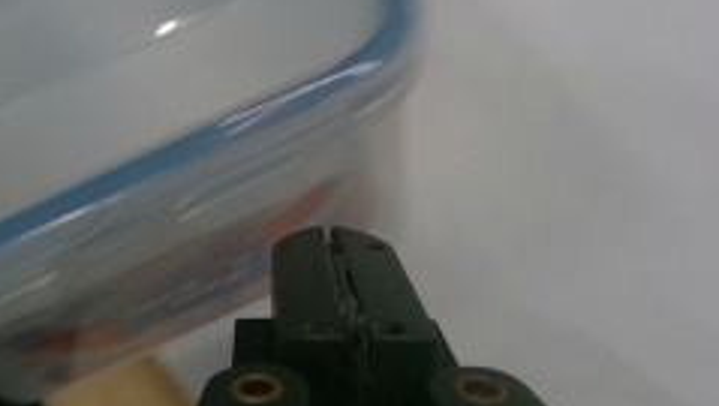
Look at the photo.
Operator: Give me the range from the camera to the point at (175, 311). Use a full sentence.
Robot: The scene depth at the point at (175, 311) is 16.1 cm.
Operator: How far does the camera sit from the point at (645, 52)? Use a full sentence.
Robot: Measured from the camera, the point at (645, 52) is 18.4 cm away.
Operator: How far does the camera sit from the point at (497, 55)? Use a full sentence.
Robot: The point at (497, 55) lies at roughly 19.0 cm from the camera.
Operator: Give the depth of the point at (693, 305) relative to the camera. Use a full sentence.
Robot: Along the camera's viewing axis, the point at (693, 305) is 14.9 cm out.
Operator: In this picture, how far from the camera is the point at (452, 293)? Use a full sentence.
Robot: The distance from the camera to the point at (452, 293) is 15.6 cm.
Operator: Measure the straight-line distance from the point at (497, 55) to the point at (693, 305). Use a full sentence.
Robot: The point at (497, 55) and the point at (693, 305) are 8.2 cm apart.
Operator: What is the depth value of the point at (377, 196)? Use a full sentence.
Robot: The scene depth at the point at (377, 196) is 17.1 cm.
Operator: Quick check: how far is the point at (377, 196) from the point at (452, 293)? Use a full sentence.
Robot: The distance from the point at (377, 196) to the point at (452, 293) is 3.2 cm.
